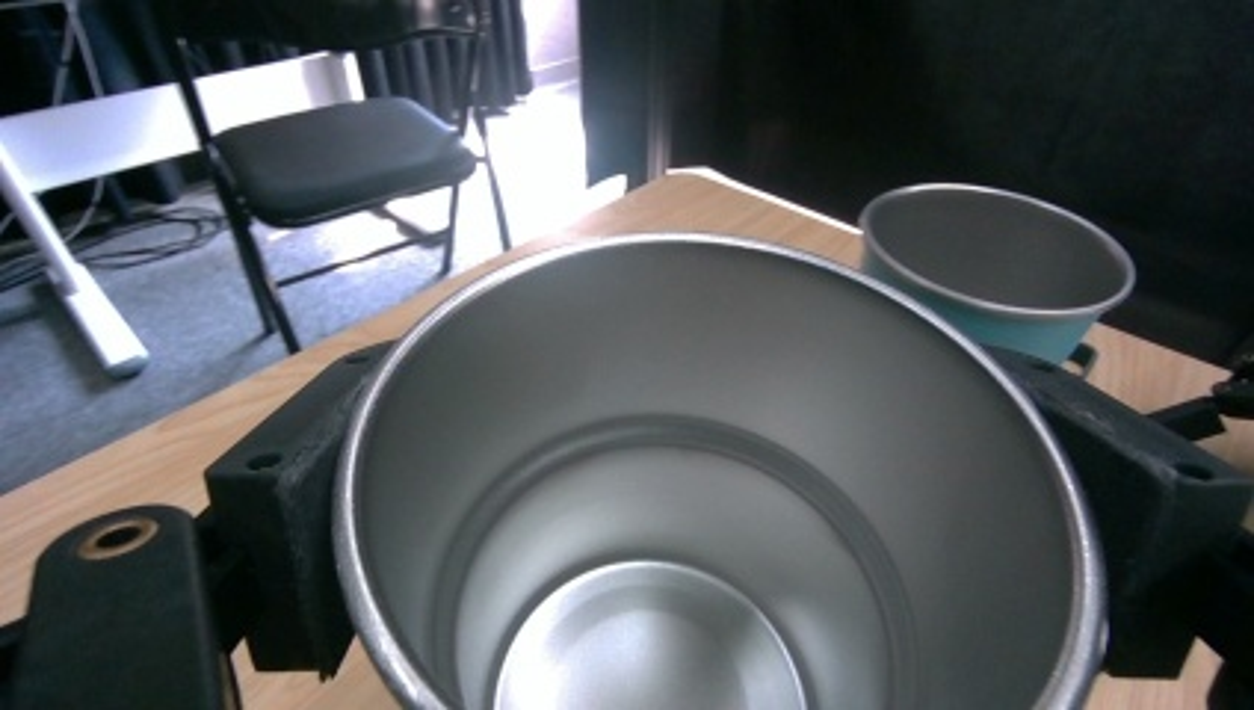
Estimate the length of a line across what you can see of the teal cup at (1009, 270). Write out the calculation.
Physical size ≈ 8.3 cm
Endpoints: (873, 202), (1100, 316)
Size in pixels = √((1100 − 873)² + (316 − 202)²) = 254 px
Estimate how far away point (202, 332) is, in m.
1.404
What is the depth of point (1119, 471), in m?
0.068
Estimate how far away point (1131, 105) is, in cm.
98.0
